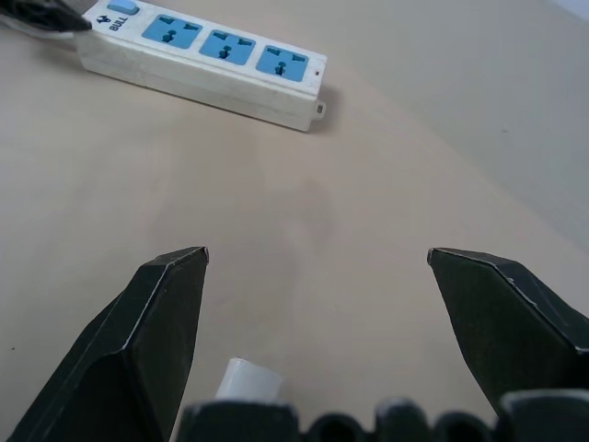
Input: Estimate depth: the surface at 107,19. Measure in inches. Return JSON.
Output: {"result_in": 9.9}
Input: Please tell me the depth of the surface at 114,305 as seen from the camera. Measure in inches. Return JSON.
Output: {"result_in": 2.7}
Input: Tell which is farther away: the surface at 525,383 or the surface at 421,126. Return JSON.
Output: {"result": "surface at 421,126"}
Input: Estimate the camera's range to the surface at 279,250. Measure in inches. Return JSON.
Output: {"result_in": 8.8}
